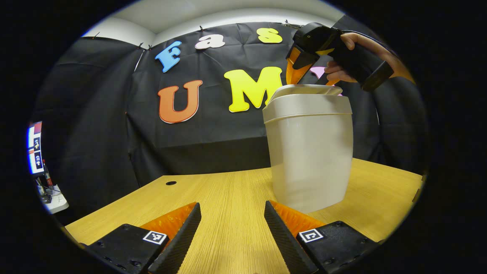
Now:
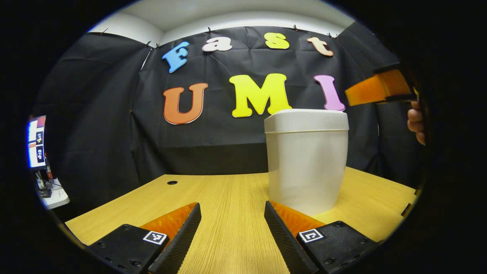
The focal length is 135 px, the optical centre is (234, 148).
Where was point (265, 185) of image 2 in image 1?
[268, 180]
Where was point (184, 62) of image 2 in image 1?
[177, 61]
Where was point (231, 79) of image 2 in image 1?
[226, 74]
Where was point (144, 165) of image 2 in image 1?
[142, 167]
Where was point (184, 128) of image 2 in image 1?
[181, 127]
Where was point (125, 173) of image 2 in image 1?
[123, 176]
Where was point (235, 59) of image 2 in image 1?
[229, 55]
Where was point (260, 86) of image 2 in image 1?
[255, 80]
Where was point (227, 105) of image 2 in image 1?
[223, 100]
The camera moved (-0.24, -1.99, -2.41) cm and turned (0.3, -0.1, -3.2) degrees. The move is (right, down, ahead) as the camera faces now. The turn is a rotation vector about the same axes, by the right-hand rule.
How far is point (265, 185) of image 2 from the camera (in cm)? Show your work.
In image 1: (268, 180)
Lens distortion: too large to triangulate
Depth ≈ 52.6 cm
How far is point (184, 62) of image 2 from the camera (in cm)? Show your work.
In image 1: (177, 61)
Lens distortion: too large to triangulate
Depth ≈ 71.3 cm
